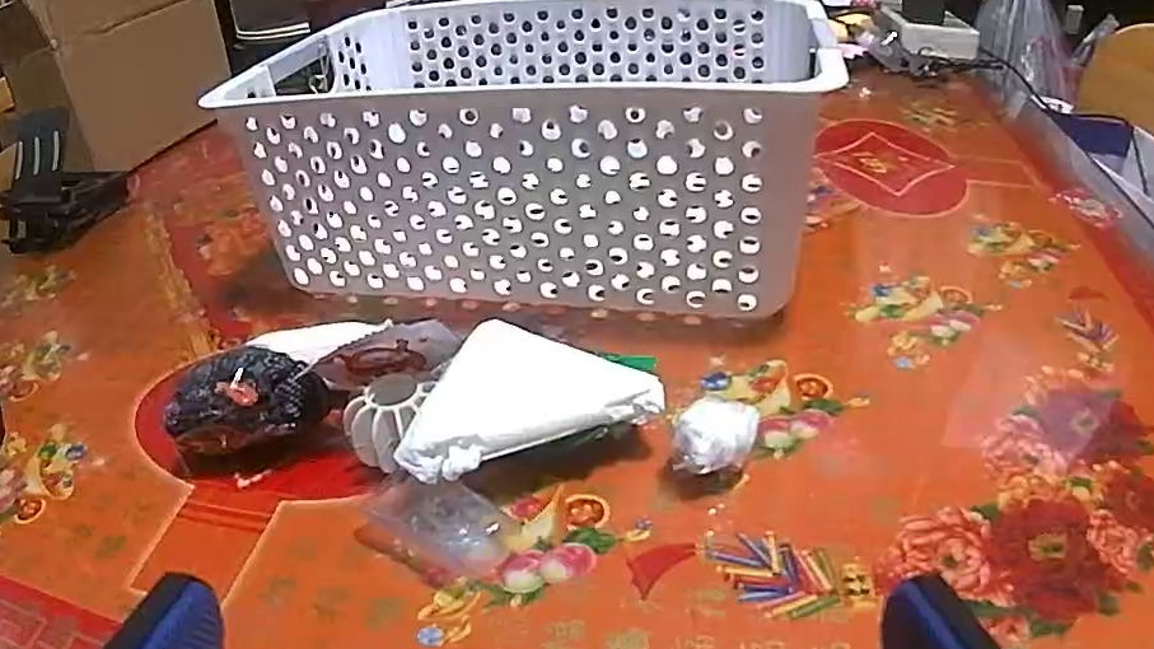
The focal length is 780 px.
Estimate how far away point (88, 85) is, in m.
0.586
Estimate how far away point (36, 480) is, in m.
0.322
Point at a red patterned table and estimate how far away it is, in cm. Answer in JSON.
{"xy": [1008, 369], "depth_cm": 32.5}
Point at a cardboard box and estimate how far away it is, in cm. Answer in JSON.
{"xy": [117, 51], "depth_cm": 60.7}
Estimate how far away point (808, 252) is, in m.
0.422
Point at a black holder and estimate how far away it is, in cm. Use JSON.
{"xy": [54, 191], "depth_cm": 52.4}
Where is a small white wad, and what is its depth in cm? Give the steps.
Position in the image: (718, 435)
Endpoints: (713, 476), (717, 399)
Span in pixels = √((717 - 713)² + (476 - 399)²) = 77 px
Physical span ≈ 2.9 cm
Depth = focal length · physical span / span in pixels = 780 · 2.9 / 77 = 29.4 cm
